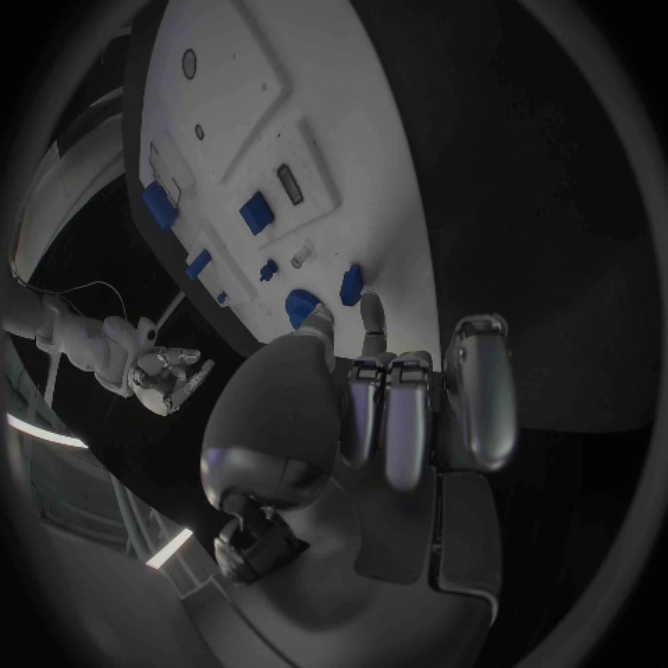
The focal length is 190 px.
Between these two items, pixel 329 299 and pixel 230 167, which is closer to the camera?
pixel 230 167

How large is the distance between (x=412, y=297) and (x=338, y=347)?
13.4 cm

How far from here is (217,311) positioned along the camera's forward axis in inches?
18.80

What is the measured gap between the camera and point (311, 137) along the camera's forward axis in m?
0.091

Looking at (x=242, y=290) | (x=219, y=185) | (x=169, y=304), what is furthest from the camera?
(x=169, y=304)

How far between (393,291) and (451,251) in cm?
5.4

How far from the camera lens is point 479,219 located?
3.38 inches

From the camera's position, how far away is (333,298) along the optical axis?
0.644 ft

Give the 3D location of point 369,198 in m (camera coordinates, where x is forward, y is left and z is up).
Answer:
(0.107, -0.020, 0.069)

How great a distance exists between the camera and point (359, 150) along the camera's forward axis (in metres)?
0.089

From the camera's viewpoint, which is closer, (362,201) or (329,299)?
(362,201)

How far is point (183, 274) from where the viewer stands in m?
0.441

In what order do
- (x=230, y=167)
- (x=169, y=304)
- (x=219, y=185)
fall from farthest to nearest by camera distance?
(x=169, y=304)
(x=219, y=185)
(x=230, y=167)

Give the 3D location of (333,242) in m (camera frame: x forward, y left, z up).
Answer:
(0.146, 0.003, 0.060)

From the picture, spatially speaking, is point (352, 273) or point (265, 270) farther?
point (265, 270)

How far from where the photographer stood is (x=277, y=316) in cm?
29.4

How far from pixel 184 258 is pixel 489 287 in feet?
1.791

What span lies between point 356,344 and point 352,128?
7.21 inches

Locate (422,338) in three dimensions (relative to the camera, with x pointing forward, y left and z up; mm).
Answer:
(170, -81, -3)

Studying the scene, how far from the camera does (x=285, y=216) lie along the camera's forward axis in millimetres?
136

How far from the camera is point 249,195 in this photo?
0.134 metres

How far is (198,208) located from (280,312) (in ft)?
0.556

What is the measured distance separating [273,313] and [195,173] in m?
0.196
